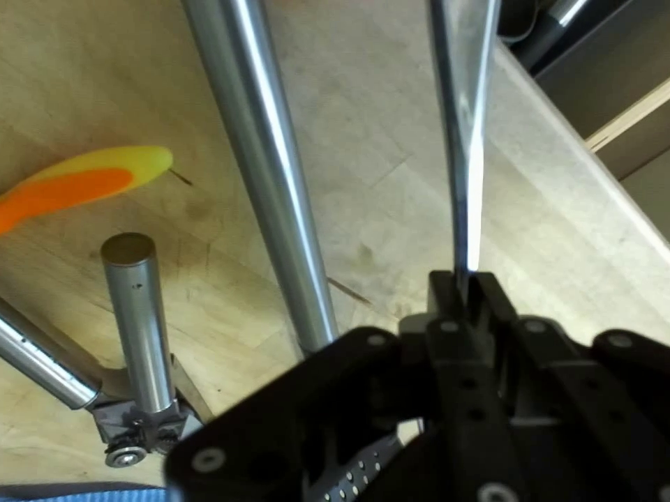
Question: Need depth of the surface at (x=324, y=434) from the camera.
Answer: Around 10.2cm

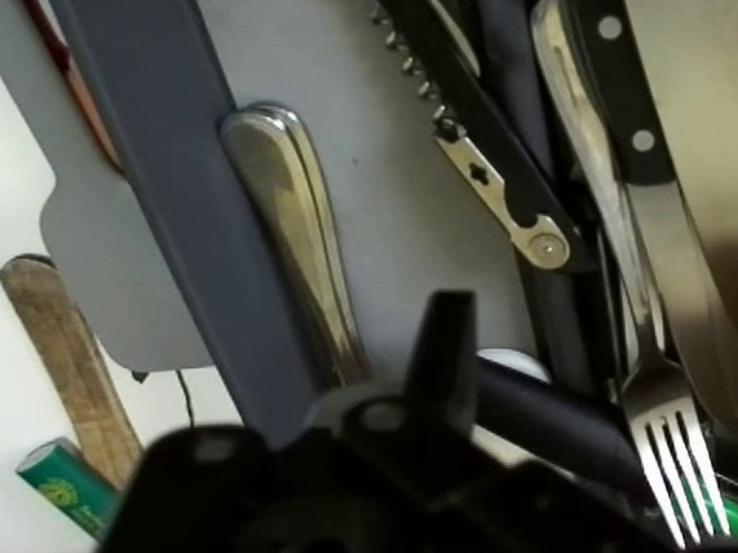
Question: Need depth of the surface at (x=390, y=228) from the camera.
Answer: Around 34.8cm

